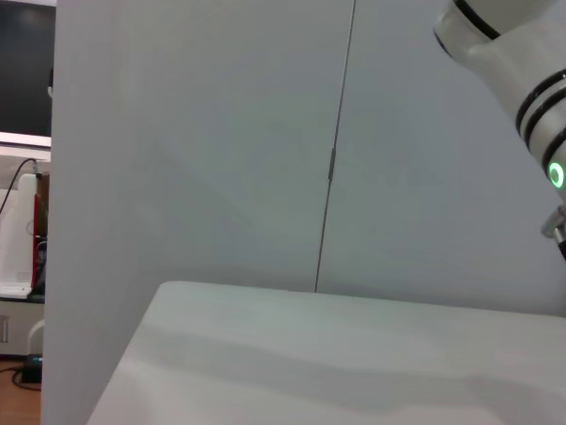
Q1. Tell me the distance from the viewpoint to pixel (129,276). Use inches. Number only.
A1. 30.3

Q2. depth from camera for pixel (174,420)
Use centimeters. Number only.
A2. 40.6

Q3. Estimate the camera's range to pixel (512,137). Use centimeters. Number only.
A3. 78.1

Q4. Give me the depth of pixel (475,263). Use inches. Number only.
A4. 31.9

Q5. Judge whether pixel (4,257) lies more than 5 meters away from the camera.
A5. no

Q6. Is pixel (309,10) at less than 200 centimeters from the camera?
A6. yes

